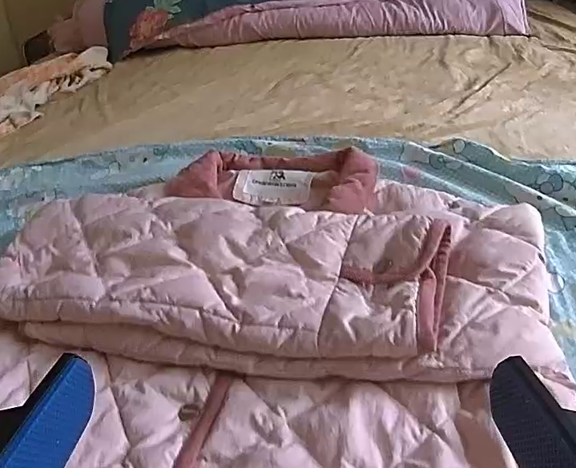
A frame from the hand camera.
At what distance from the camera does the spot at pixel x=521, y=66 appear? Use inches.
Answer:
35.2 inches
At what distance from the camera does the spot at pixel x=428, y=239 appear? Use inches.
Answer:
14.9 inches
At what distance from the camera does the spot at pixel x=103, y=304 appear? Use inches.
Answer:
14.1 inches
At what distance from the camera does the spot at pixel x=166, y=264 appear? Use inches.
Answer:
15.5 inches
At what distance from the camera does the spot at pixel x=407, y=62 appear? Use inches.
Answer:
38.4 inches
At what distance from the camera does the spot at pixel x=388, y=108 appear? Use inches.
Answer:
31.1 inches
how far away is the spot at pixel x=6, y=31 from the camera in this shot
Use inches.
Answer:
97.4 inches
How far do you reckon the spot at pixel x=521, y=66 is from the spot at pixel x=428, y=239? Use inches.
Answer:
28.6 inches
